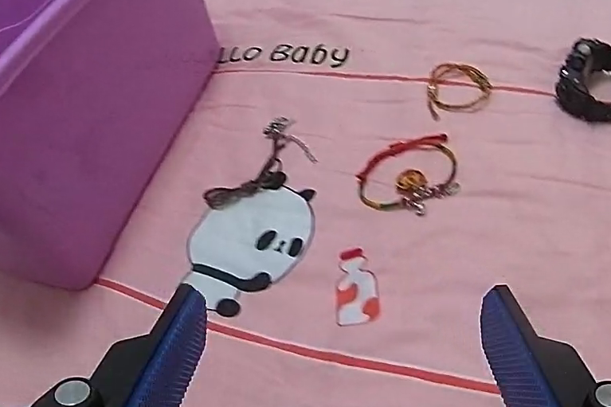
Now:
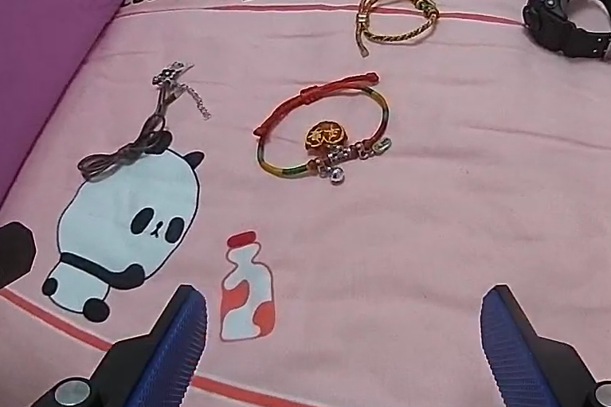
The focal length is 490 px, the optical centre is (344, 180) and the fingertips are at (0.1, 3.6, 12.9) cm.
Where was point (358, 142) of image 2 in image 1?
[435, 185]
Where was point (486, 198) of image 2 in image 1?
[529, 226]
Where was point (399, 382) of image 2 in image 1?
[471, 350]
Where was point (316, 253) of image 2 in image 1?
[408, 264]
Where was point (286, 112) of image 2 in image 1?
[379, 162]
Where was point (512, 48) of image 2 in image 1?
[547, 115]
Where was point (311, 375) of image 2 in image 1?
[407, 347]
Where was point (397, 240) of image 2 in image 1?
[466, 255]
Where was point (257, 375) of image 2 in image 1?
[368, 348]
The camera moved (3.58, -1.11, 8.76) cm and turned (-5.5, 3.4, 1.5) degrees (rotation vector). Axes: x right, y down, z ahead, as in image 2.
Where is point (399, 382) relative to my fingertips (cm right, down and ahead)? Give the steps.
In image 1: (471, 350)
Lens distortion: large, but it has little effect on this depth
Corrected for the turn = (471, 350) rotated by (5.5, -3.4, -1.5) degrees = (441, 294)
Parallax in y = 294 - 382 = -88 px
Pixels from centre = 294 - 180 = 114 px
Depth = (focal length * move down - pixels from centre * move ahead) / parallax = (490 * (-1.11) - 114 * 8.76) / (-88) = (-543.9 - 998.64) / (-88) = -1542.54 / (-88) = 17.5 cm
Right of the camera: about 2.1 cm
Down from the camera: about 7.7 cm
From the fingertips = (right, down, depth) - fingertips = (2.1, 7.7, 17.5) - (0.1, 3.6, 12.9) = (2.0, 4.1, 4.6) cm
Would the fingertips close on that exact spot? no
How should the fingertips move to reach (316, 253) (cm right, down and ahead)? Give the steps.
In image 1: (408, 264)
Lens distortion: small
Corrected for the turn = (408, 264) rotated by (5.5, -3.4, -1.5) degrees = (380, 215)
Parallax in x = 380 - 316 = 64 px
Pixels from centre = 380 - 344 = 36 px
Depth = (focal length * move right - pixels from centre * move ahead) / parallax = (490 * 3.58 - 36 * 8.76) / 64 = (1754.2 - 315.36) / 64 = 1438.84 / 64 = 22.5 cm
Right of the camera = (x - centre x) * depth / focal length = (316 - 344) * 22.5 / 490 = -1.3 cm
Down from the camera = (y - centre y) * depth / focal length = (253 - 180) * 22.5 / 490 = 3.4 cm
From the fingertips = (right, down, depth) - fingertips = (-1.3, 3.4, 22.5) - (0.1, 3.6, 12.9) = (-1.4, -0.2, 9.6) cm
Would the fingertips close on that exact spot? no
